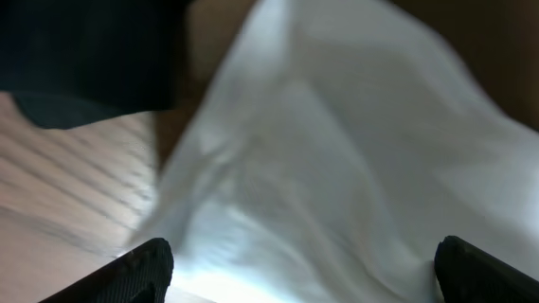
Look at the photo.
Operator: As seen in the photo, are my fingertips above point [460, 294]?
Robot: yes
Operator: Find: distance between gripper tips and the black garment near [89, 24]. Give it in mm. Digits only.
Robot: 86
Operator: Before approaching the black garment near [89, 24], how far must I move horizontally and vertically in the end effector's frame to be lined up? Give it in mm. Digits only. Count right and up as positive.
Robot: (-54, 66)
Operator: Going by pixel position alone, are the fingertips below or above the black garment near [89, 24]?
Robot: below
